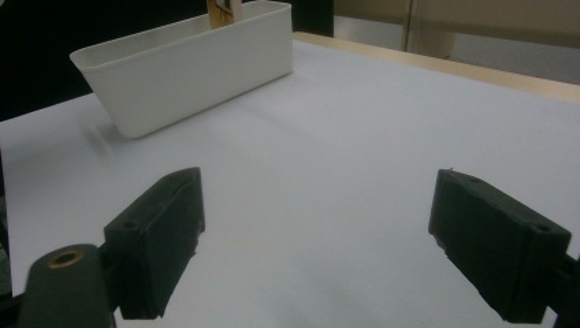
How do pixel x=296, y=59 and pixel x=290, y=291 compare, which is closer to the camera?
pixel x=290, y=291
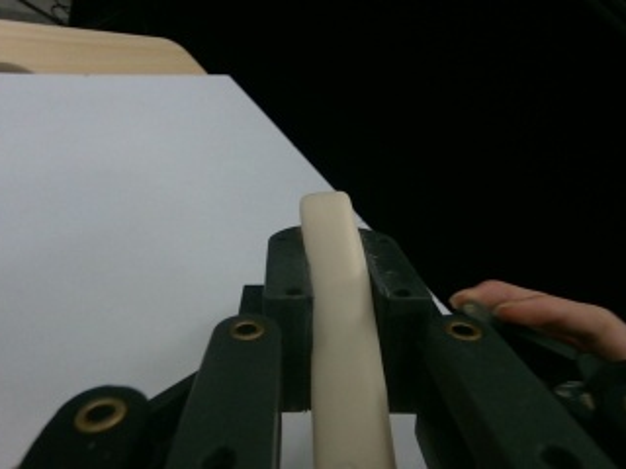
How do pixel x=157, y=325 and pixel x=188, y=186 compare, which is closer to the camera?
pixel x=157, y=325
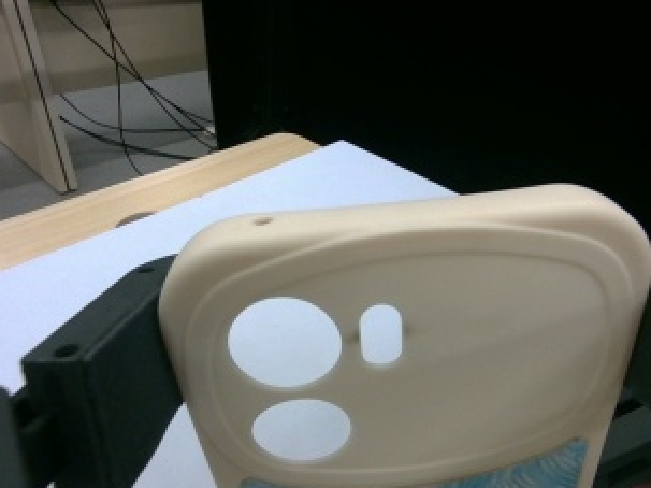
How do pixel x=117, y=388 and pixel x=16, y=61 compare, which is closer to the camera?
pixel x=117, y=388
